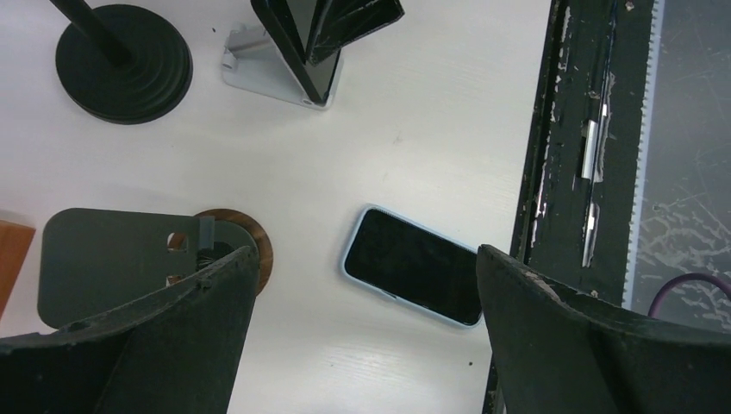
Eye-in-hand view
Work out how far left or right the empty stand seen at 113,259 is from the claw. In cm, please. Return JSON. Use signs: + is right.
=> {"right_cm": -15.5}
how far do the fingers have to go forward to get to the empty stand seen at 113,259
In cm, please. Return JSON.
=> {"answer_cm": 3.9}
